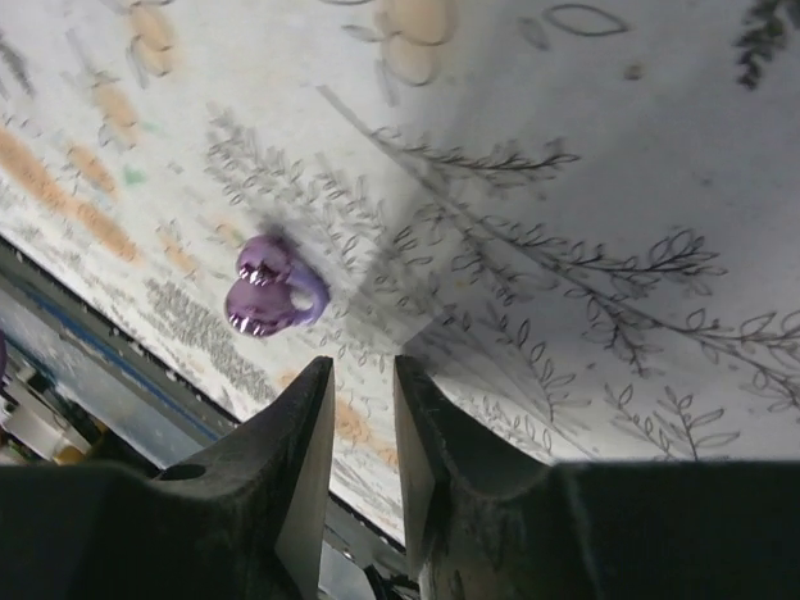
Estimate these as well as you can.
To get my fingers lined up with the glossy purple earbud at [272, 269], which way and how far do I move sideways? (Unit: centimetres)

My estimate is 2.3 cm left.

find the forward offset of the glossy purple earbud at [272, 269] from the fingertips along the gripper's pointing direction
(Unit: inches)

Around 0.5 in forward.

